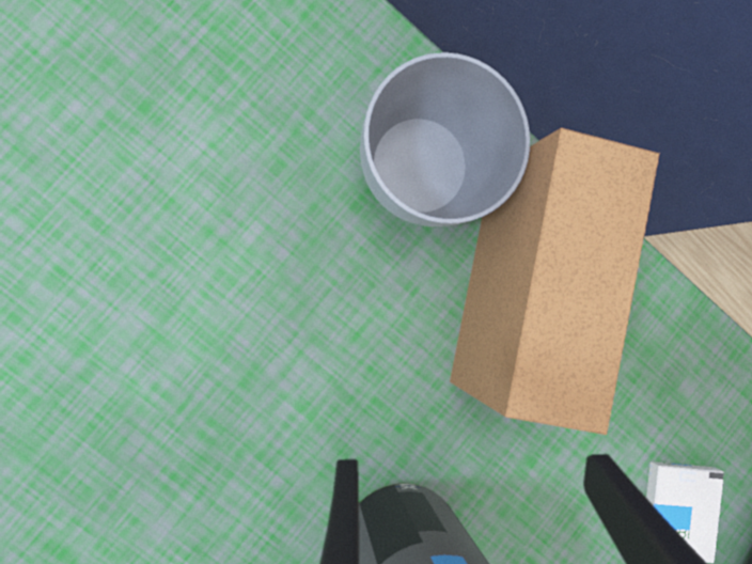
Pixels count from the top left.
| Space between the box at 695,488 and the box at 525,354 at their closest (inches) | 3.4 |
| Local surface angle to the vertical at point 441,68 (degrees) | 2 |
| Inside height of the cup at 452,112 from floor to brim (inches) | 2.4 |
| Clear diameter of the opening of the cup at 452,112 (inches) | 2.8 |
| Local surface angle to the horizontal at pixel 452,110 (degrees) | 72 |
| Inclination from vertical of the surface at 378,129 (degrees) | 20 |
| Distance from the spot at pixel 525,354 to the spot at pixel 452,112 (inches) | 5.5 |
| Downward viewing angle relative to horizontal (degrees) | 82 |
